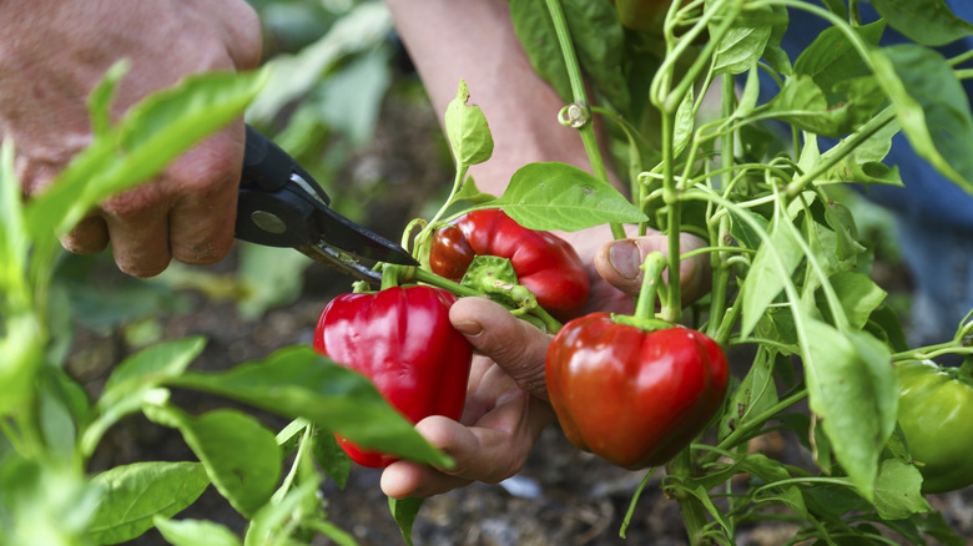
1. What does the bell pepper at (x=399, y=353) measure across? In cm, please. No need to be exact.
7 centimetres
